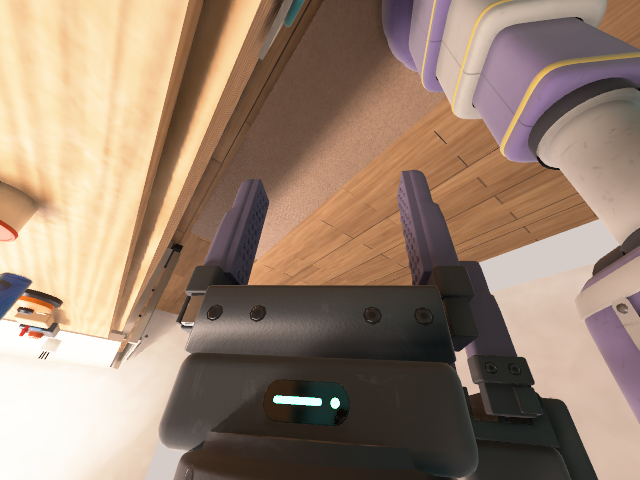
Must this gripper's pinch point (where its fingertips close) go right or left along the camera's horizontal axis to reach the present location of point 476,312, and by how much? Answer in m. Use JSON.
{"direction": "right", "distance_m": 0.075}

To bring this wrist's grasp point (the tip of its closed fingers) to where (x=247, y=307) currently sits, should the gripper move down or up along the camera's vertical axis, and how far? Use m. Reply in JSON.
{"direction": "down", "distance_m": 0.046}

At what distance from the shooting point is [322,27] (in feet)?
3.35

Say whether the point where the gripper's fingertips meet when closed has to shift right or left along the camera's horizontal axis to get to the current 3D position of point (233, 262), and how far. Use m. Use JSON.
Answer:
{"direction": "left", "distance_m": 0.038}

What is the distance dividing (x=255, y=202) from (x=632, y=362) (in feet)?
1.19

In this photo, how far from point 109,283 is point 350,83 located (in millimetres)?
1350

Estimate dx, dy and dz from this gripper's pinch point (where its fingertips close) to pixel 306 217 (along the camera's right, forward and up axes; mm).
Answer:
(-113, 1853, 153)

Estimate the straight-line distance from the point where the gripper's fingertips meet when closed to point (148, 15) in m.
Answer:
0.36

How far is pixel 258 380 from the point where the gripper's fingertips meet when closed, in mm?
94

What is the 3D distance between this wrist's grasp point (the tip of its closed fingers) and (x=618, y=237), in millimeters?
354

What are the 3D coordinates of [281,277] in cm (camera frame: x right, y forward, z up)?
(-44.8, 287.4, -43.7)

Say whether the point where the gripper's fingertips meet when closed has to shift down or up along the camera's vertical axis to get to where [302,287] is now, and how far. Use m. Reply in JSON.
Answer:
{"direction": "down", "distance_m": 0.041}

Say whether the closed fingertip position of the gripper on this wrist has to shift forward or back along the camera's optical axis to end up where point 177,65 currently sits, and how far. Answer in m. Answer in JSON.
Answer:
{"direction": "forward", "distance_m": 0.225}

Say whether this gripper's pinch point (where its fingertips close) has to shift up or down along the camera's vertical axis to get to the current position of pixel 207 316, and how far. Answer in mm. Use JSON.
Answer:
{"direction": "down", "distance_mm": 49}

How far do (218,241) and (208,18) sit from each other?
0.40m

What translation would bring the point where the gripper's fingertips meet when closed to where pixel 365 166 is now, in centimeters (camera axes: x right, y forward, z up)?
(28.1, 142.6, 43.5)

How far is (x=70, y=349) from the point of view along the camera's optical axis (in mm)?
2253

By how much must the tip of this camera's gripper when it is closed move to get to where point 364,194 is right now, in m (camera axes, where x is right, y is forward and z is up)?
(0.312, 1.629, 0.297)

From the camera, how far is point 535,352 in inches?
89.99

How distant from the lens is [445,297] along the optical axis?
3.00 inches
